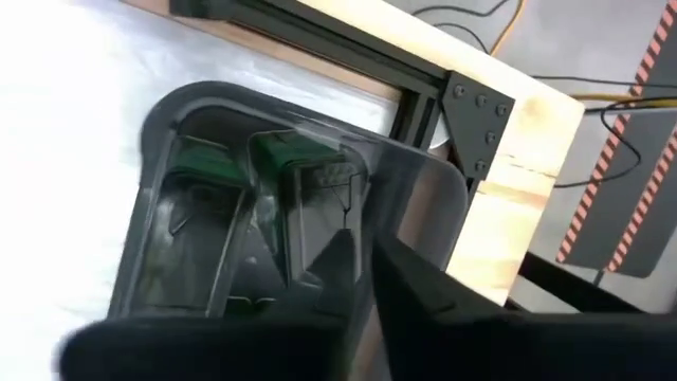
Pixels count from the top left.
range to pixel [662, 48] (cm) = 159
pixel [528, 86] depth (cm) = 27
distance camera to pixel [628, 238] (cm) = 204
